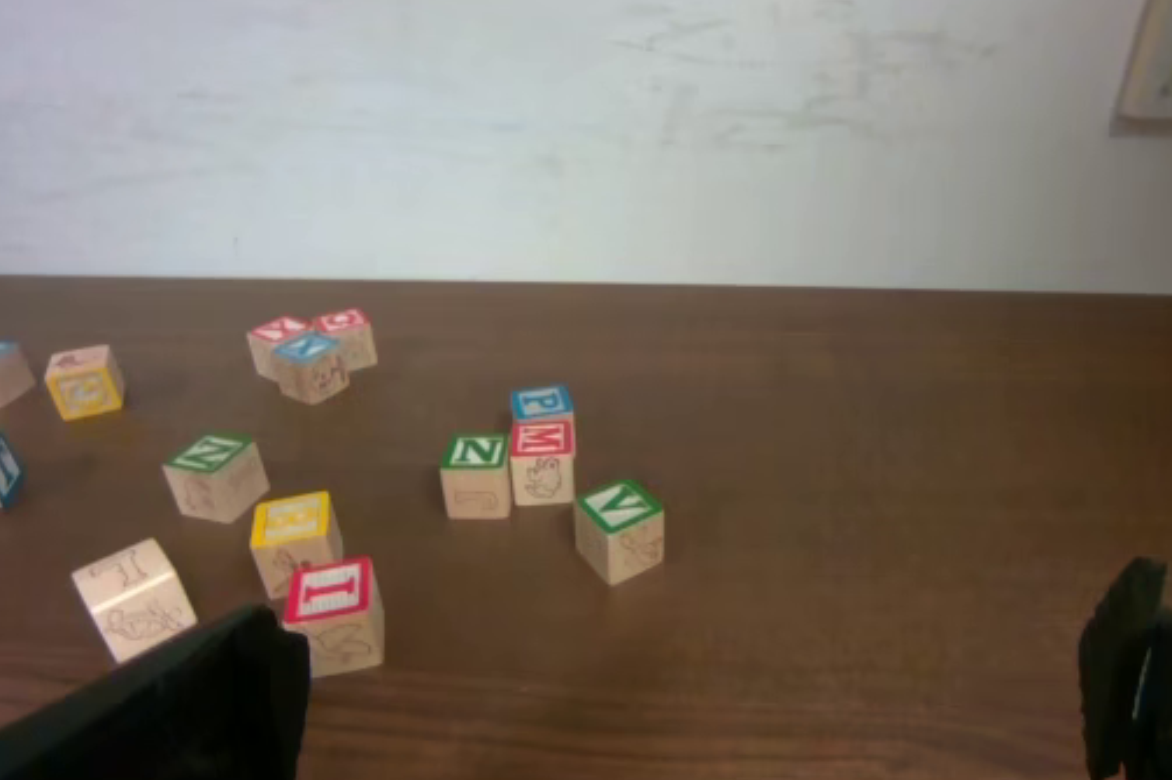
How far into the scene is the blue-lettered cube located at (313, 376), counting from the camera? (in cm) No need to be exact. Approximately 46 centimetres.
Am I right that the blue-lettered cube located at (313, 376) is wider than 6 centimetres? no
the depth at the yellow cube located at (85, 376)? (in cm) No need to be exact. Close to 44 centimetres.
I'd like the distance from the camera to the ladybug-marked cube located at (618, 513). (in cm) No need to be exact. 33 centimetres or so.
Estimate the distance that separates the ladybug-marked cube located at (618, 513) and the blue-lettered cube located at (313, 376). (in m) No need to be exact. 0.24 metres or so.
